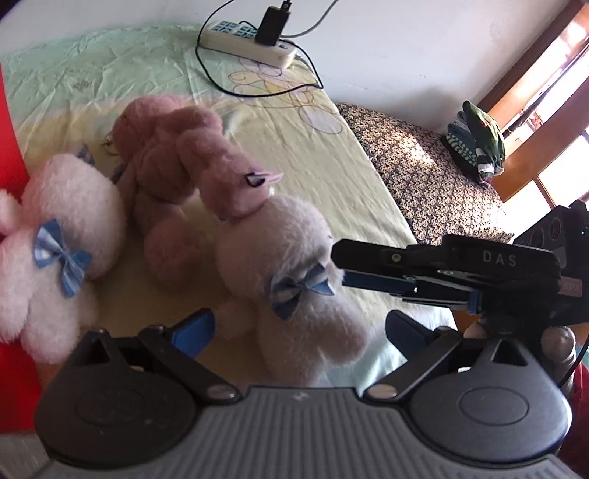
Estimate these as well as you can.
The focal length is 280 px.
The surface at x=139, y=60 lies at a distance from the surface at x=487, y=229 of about 96.1 centimeters.
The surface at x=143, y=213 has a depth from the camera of 15.8 centimeters.
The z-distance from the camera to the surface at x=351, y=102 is 74.8 centimeters.
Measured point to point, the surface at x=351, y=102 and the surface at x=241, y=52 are 47.6 centimeters apart.
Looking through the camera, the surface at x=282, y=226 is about 13.1 centimeters away.
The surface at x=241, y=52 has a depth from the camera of 36.0 centimeters.
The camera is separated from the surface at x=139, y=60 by 27.5 centimeters.
